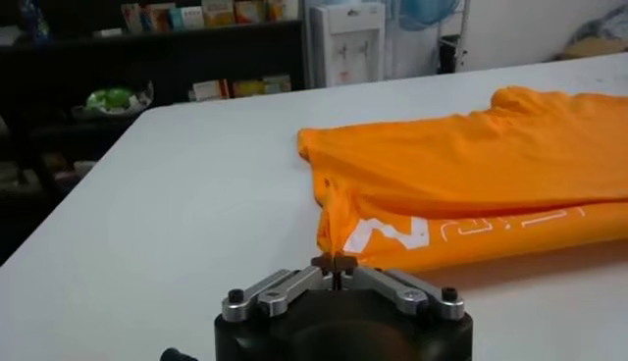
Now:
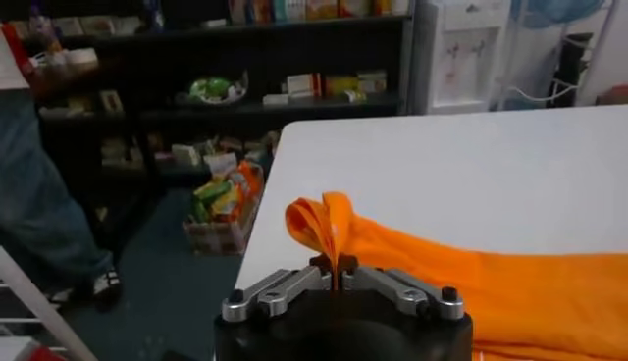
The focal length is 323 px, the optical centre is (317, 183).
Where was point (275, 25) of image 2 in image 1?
[173, 32]
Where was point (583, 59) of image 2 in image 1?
[455, 55]
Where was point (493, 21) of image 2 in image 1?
[372, 23]
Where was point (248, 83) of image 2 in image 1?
[153, 93]
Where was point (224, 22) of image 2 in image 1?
[119, 31]
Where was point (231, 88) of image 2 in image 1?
[132, 97]
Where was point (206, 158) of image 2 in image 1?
hidden
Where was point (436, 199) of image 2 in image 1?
[253, 151]
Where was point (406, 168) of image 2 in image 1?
[240, 132]
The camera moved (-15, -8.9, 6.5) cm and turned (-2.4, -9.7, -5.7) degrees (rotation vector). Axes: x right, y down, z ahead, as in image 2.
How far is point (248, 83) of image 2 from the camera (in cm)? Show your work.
Same point in image 1: (153, 93)
Lens distortion: small
Corrected for the turn = (153, 93) rotated by (2.4, 9.7, 5.7) degrees = (225, 72)
Shift in x = 225 - 248 = -23 px
Pixels from centre = 225 - 317 = -92 px
Depth = (focal length × move right - pixels from centre × move ahead) / shift = (323 × (-15) - (-92) × 6.5) / (-23) = (-4845 - (-598)) / (-23) = -4247 / (-23) = 184.7 cm
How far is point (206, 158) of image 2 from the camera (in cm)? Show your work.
Same point in image 1: hidden, so can't triangulate
Estimated depth ≈ 187.9 cm
